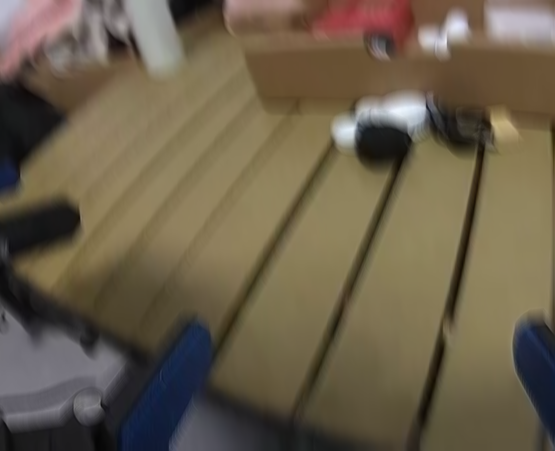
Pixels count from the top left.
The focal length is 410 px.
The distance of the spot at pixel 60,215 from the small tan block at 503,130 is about 28 cm.
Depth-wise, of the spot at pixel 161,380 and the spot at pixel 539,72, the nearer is the spot at pixel 161,380.
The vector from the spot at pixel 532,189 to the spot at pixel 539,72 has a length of 9 cm.
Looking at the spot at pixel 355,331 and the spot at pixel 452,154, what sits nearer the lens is the spot at pixel 355,331.
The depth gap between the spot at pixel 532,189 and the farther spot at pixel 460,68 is 4 cm.
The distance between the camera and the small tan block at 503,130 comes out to 26 cm.
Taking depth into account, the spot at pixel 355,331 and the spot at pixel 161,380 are 14 cm apart.
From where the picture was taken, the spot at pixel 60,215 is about 15 cm away.
